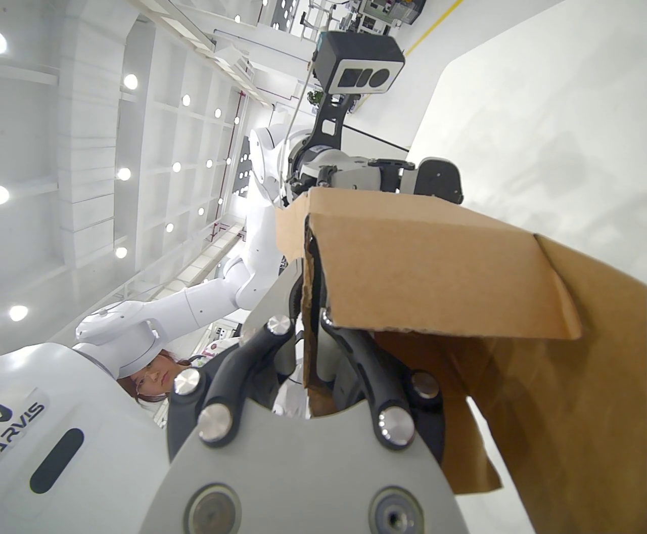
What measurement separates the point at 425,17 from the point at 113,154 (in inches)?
197.68

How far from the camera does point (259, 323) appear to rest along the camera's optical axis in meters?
0.090

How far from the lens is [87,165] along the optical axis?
3.660m

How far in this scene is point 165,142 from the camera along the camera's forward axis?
5.049 metres

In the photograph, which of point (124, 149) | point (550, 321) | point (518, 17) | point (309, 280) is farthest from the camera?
point (124, 149)

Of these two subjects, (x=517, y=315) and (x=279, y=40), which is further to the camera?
(x=279, y=40)

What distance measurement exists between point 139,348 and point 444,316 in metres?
0.558

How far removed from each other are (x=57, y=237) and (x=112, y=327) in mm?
4964

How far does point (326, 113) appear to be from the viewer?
24.7 cm

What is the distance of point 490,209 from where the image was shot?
273 millimetres

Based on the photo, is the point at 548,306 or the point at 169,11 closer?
the point at 548,306

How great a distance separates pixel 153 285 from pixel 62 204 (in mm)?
2794

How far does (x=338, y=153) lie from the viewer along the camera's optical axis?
0.249m

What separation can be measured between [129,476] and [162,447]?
0.191 feet

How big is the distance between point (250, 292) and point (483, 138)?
46.7 cm

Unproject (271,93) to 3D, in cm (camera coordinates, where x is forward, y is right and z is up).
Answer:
(639.0, -116.3, 442.8)

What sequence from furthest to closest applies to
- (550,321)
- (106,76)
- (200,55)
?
(200,55) > (106,76) > (550,321)

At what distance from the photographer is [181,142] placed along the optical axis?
5.499 m

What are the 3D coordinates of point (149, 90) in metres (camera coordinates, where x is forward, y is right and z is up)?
(4.202, -3.022, 3.064)

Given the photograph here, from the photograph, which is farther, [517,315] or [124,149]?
[124,149]

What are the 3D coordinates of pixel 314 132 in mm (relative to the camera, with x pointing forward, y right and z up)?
(261, 0, 137)

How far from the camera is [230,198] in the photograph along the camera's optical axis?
7.146 meters

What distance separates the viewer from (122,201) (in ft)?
14.959
